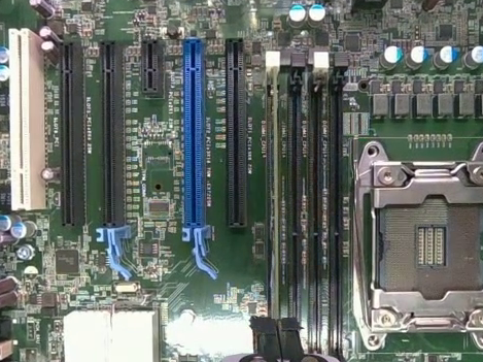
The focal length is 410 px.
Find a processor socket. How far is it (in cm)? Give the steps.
Location: (435, 263)
Edges: (437, 162), (437, 331)
Span in the image = 331 - 162 = 169 px
Physical span ≈ 8.3 cm
Distance from the camera = focal length × physical span / span in the image = 410 × 8.3 / 169 = 20.1 cm
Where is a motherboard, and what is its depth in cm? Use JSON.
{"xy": [278, 134], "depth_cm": 20.2}
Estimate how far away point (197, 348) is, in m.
0.205
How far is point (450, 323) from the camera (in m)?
0.199
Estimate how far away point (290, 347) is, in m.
0.124
